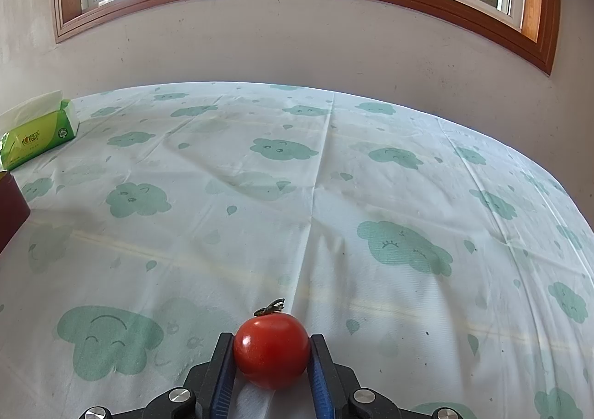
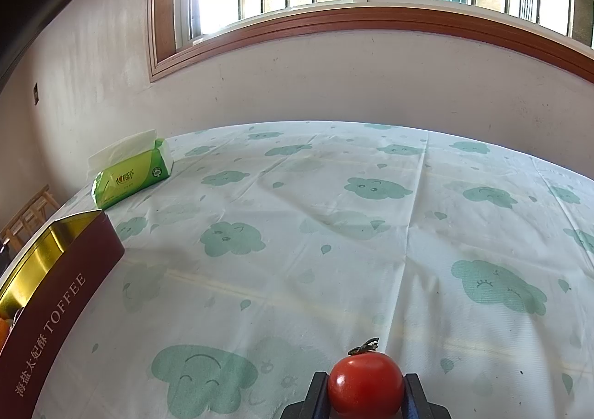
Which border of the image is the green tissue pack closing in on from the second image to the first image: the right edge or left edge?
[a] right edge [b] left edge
[b]
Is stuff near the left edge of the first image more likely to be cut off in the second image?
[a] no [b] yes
[a]
